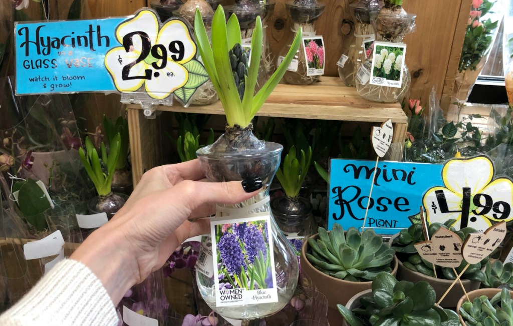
How far apart are the glass vase at (257,205) and point (453,11) in real space, point to point?
A: 242 mm
B: 417 mm
C: 1238 mm
D: 719 mm
B

For the glass vase at (257,205) and the wooden plant marker at (380,149), whose distance to the camera is larger?
A: the glass vase
B: the wooden plant marker
B

What is the Euclidean distance between point (94,64) and the wooden plant marker at (380,149)?
A: 333 mm
B: 534 mm
A

Please report the distance between the lens and point (35,229).
A: 643 mm
B: 441 mm
A

